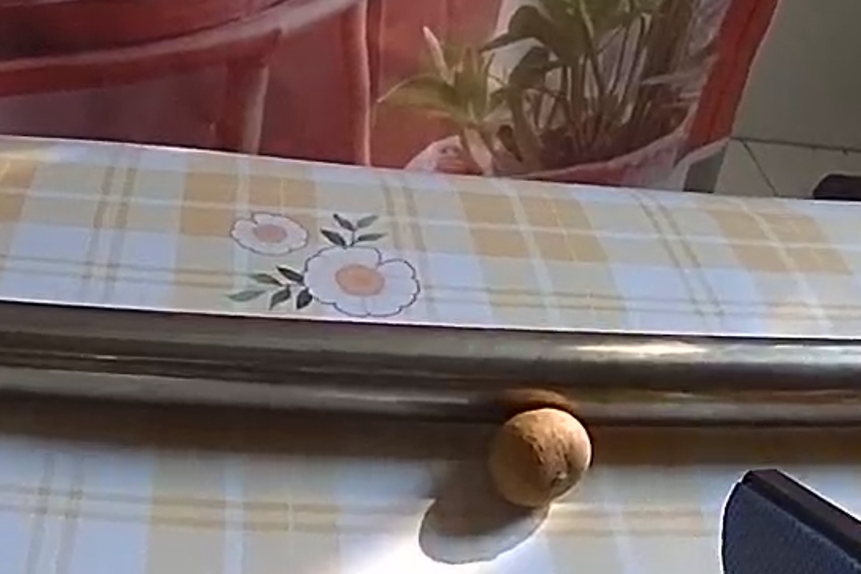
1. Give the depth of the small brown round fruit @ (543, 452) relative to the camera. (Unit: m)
Measured from the camera, the small brown round fruit @ (543, 452) is 0.305 metres away.
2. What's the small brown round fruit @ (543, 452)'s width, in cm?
A grasp on the small brown round fruit @ (543, 452) requires a jaw opening of about 2.7 centimetres.
